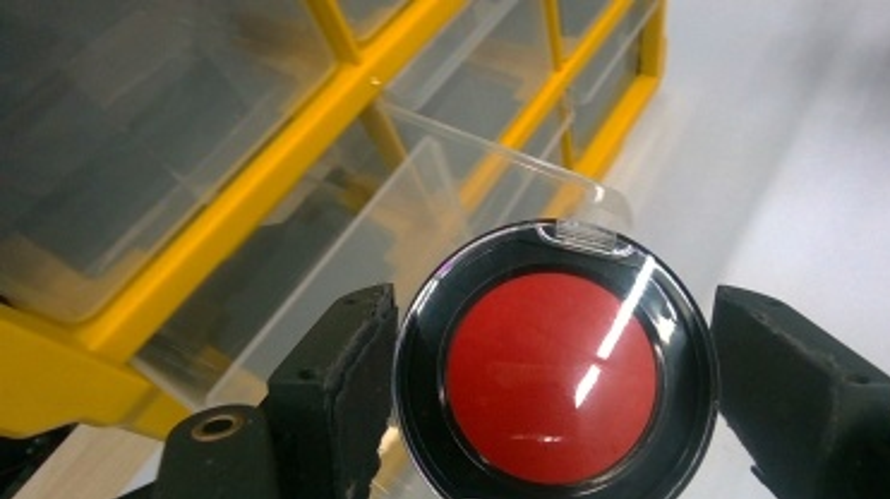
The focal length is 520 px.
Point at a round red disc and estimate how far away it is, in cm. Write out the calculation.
Position in the image: (552, 365)
Opposite edges: (447, 379), (656, 379)
Apparent size = 656 - 447 = 209 px
True size ≈ 3.4 cm
Depth = focal length * true size / apparent size = 520 * 3.4 / 209 = 8.5 cm
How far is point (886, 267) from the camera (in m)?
0.34
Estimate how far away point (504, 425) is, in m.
0.08
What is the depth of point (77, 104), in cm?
12.3
